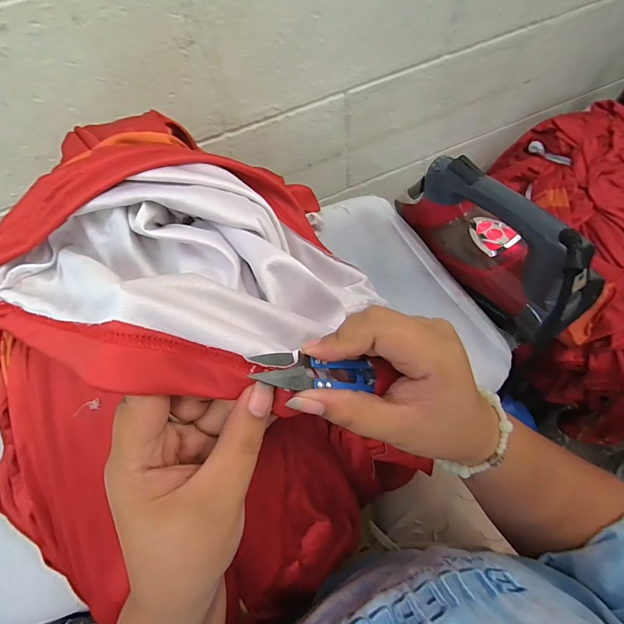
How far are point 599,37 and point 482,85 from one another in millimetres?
255

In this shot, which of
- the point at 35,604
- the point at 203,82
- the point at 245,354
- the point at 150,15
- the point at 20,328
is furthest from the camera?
the point at 203,82

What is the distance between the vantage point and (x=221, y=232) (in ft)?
0.87

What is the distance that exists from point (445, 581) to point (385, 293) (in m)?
0.29

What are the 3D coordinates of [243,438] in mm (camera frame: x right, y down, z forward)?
(-33, 60, 179)

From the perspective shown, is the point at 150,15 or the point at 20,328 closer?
the point at 20,328

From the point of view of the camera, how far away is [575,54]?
2.434 ft

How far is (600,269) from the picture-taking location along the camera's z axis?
0.66 metres

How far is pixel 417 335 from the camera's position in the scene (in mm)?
187

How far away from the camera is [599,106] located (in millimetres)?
780

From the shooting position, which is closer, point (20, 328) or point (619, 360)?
point (20, 328)

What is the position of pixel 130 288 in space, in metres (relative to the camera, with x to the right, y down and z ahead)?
(-0.075, -0.010, 0.156)

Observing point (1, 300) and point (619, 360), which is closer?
point (1, 300)

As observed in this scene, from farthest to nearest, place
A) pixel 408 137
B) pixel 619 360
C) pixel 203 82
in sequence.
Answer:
pixel 408 137
pixel 619 360
pixel 203 82

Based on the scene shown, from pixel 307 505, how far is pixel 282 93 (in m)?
0.56

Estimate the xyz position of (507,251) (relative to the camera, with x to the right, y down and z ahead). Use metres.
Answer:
(0.233, -0.072, 0.449)

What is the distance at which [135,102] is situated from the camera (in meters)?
0.50

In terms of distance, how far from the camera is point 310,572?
0.32m

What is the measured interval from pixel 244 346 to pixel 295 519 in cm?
20.1

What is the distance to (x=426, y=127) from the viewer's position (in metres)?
0.75

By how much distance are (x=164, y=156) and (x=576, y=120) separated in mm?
839

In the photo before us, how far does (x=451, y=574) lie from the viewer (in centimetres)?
23.6

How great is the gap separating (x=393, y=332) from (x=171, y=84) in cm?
49.5
